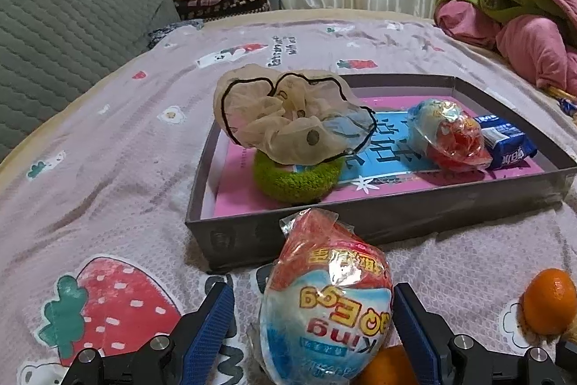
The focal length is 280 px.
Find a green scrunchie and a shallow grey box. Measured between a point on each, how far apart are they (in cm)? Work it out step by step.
Green scrunchie: pixel (292, 181), depth ≈ 16.4 cm
Shallow grey box: pixel (408, 217), depth ≈ 14.7 cm
Gap across the image ≈ 6.9 cm
Depth gap = 16.4 - 14.7 = 1.7 cm
Total distance = √(gap across the image² + depth gap²) = √(6.9² + 1.7²) = 7.1 cm
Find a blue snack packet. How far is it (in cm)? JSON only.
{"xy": [506, 141], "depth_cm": 18.5}
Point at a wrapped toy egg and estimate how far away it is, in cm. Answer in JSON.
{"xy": [326, 310], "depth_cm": 8.6}
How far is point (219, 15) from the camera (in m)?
1.390
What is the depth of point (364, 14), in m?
1.101
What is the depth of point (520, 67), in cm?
49.9
